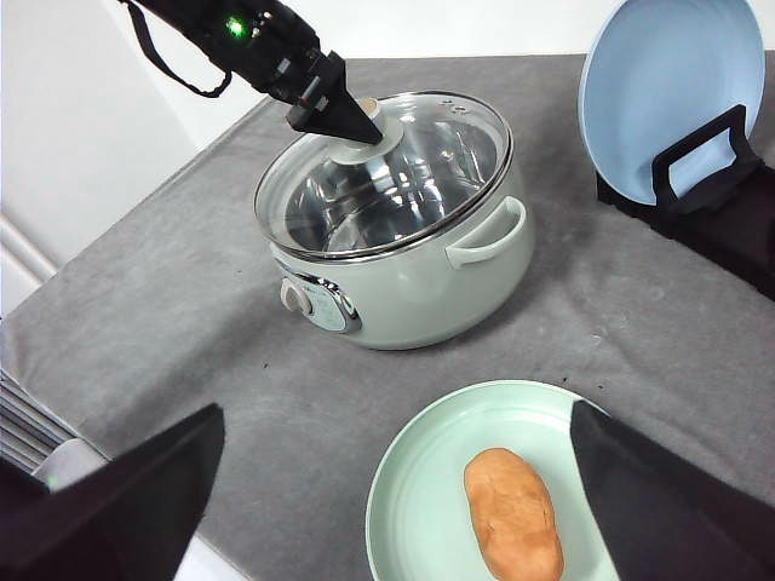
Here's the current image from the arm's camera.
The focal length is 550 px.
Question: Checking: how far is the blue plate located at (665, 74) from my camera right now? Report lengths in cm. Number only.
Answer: 50.9

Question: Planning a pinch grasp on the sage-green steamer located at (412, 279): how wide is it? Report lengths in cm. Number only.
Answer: 21.7

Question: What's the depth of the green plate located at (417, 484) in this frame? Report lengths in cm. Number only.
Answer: 42.0

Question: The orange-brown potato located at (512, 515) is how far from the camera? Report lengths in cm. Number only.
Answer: 33.9

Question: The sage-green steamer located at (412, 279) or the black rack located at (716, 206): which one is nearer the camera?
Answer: sage-green steamer

